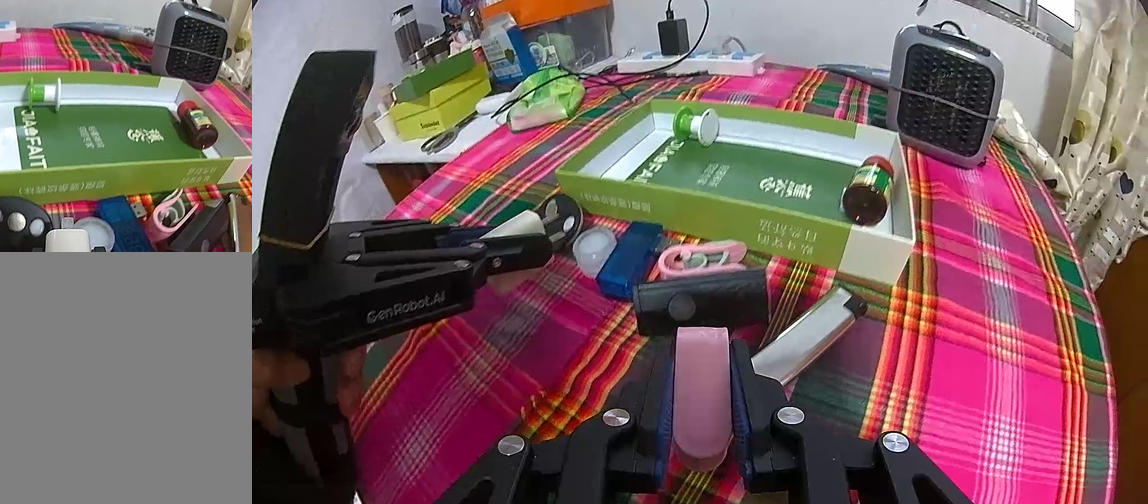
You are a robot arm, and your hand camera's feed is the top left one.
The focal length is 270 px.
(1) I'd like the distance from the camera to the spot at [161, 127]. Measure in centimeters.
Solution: approx. 29.4 centimeters
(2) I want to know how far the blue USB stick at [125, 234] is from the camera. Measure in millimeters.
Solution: approx. 154 millimeters
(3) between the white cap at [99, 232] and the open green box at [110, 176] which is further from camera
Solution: the open green box
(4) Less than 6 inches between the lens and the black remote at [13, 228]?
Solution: yes
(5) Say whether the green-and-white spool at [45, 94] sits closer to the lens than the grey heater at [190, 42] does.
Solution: yes
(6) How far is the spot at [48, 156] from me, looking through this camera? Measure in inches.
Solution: approx. 8.2 inches
